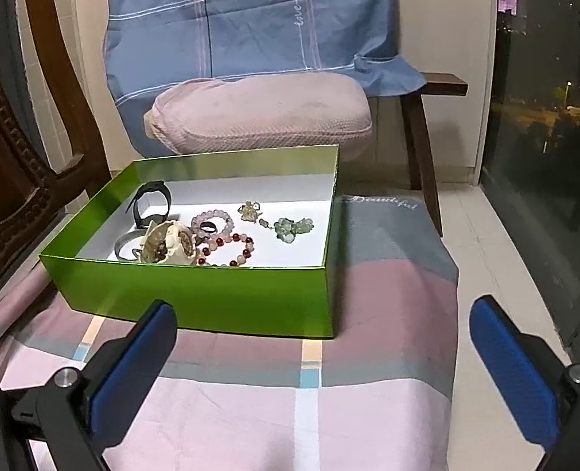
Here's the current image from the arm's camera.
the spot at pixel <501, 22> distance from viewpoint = 84.2 cm.
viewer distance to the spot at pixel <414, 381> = 22.0 cm.
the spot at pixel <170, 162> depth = 42.6 cm.
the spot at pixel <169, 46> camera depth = 95.7 cm.
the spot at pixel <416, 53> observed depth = 97.0 cm.
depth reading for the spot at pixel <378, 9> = 86.8 cm.
